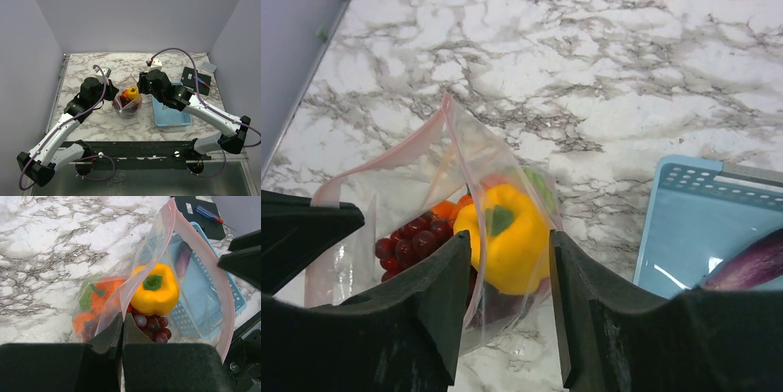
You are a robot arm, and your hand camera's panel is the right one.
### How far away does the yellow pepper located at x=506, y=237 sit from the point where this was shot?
It's 8.7in away.

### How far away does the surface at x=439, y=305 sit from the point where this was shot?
It's 3.5in away.

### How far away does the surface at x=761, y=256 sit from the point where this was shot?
It's 13.6in away.

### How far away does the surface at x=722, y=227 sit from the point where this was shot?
It's 15.5in away.

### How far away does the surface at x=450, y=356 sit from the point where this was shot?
It's 4.0in away.

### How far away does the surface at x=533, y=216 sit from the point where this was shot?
It's 9.0in away.

